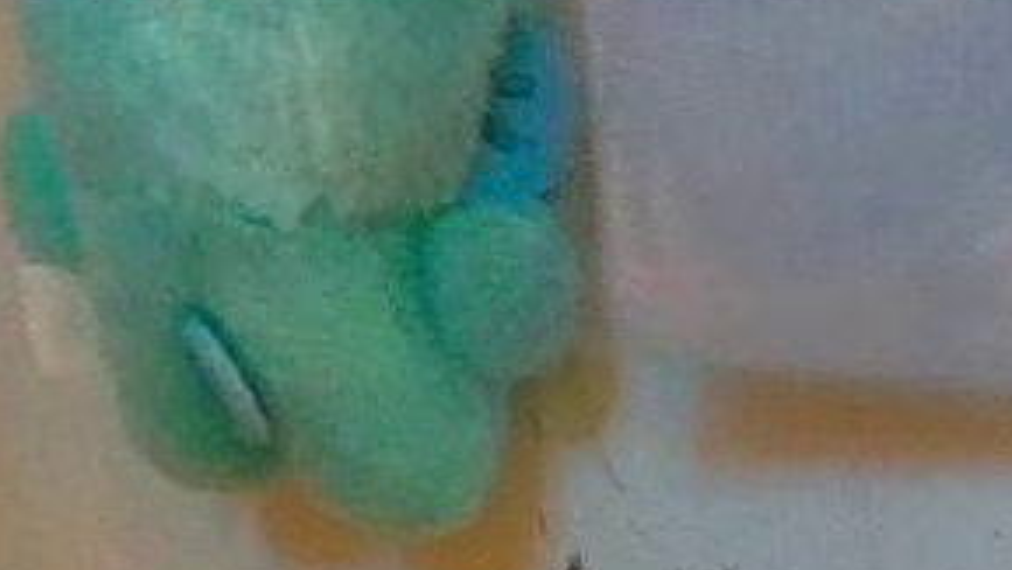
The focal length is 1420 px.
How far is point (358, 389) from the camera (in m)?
0.158
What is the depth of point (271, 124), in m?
0.147
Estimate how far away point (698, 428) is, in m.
0.174
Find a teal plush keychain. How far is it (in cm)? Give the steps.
Position in the image: (313, 225)
Edge pixels: (33, 101), (569, 101)
Size in the image = 569 - 33 = 536 px
Real size ≈ 5.8 cm
Depth = focal length · real size / size in the image = 1420 · 5.8 / 536 = 15.4 cm
